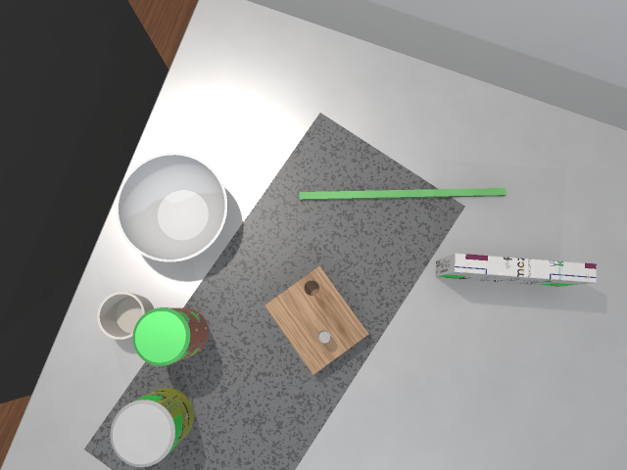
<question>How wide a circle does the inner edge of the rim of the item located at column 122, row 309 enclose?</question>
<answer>5.4 cm</answer>
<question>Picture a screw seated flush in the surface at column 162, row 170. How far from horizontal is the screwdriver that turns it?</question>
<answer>27 degrees</answer>
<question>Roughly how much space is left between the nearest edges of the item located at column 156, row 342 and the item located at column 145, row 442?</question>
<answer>4.1 cm</answer>
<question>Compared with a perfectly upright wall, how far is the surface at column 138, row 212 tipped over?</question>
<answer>35 degrees</answer>
